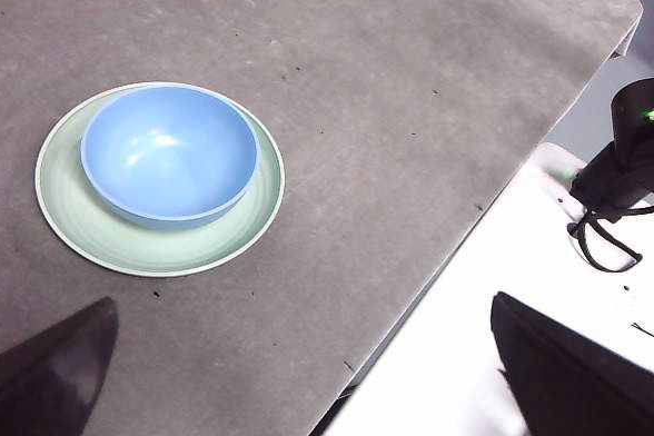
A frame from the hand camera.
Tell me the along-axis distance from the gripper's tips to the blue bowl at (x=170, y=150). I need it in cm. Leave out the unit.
33.7
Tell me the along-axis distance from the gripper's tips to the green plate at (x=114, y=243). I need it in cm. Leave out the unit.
25.5
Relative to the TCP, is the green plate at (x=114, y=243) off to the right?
No
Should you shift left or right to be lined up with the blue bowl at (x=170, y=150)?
left
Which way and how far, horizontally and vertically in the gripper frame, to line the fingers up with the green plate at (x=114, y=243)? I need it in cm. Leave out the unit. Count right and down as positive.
[-15.3, 11.1]
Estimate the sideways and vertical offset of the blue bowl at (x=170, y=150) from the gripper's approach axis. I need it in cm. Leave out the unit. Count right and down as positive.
[-12.4, 5.8]
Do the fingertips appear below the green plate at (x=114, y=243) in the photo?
Yes
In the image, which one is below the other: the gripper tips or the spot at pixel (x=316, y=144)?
The gripper tips
